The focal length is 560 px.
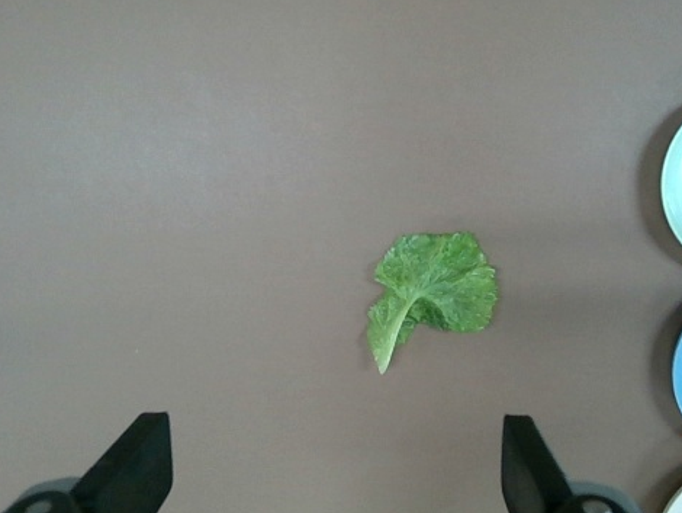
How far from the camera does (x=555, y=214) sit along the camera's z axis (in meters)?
0.60

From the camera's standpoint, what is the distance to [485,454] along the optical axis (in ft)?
2.11

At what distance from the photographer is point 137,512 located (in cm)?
13.5

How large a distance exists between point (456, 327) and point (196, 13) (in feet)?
1.42

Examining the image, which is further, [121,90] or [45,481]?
[45,481]

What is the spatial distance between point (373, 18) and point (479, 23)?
0.369ft

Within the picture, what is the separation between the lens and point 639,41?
22.49 inches

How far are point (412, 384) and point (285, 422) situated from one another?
151 millimetres

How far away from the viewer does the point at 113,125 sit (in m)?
0.61

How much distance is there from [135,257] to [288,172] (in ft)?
0.64

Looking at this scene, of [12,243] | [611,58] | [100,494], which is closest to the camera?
[100,494]

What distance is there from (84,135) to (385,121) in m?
0.33

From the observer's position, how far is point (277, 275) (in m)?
0.63

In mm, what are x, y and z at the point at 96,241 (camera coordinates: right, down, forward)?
(-268, -16, 632)

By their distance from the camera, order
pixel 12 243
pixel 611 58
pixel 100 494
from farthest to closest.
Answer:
pixel 12 243 > pixel 611 58 > pixel 100 494

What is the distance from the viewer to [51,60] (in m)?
0.61

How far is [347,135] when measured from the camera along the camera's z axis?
602 mm

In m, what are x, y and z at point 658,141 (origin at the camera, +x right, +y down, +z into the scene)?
(0.344, -0.124, 0.584)

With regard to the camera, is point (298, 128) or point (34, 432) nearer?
point (298, 128)

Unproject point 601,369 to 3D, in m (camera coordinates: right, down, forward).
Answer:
(0.294, 0.128, 0.622)

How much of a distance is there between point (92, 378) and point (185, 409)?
11.0 centimetres

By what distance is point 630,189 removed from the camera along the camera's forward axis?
0.59 m
